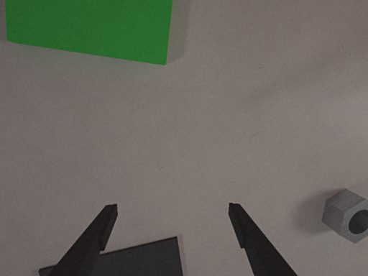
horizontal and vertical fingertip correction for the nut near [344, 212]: 14 centimetres right, 6 centimetres down
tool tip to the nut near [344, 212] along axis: 7 centimetres
